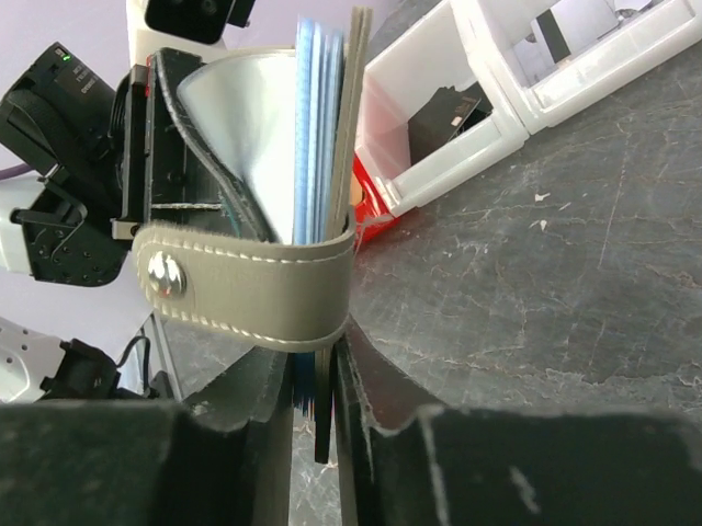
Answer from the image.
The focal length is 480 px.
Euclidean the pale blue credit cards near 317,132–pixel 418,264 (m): 0.299
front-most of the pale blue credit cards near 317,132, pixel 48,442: pixel 48,442
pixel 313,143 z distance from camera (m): 0.097
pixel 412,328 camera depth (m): 0.356
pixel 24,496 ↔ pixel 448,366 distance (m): 0.302
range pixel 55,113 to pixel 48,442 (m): 0.298
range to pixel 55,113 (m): 0.266
